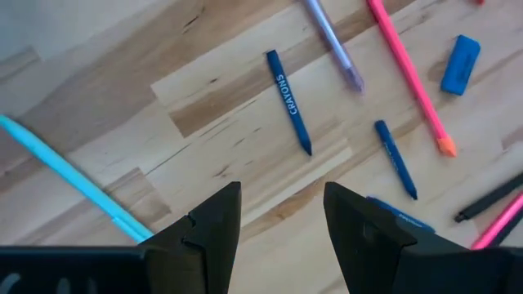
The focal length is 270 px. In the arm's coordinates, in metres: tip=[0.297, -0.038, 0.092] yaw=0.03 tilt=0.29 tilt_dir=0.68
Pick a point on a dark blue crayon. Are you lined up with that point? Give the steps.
Dark blue crayon: pixel (290, 101)
Going straight down, the gripper lands at: (245, 150)
Offset right in the image ≈ 0.035 m
Offset up in the image ≈ 0.039 m
Image right, in the arm's axes = (cos(yaw), sin(yaw)) = (cos(0.03), sin(0.03)) = (1.000, 0.030)
Image up, in the arm's axes = (-sin(yaw), cos(yaw)) = (-0.030, 1.000)
Move = offset right × image right + offset up × image up = 0.035 × (1.000, 0.030) + 0.039 × (-0.030, 1.000) = (0.034, 0.040) m
New position = tip + move = (0.297, -0.038) + (0.034, 0.040) = (0.331, 0.002) m
Distance to move = √(0.034² + 0.040²) = 0.052 m
Lined up (within 0.02 m)? 0.052 ≥ 0.02, so no
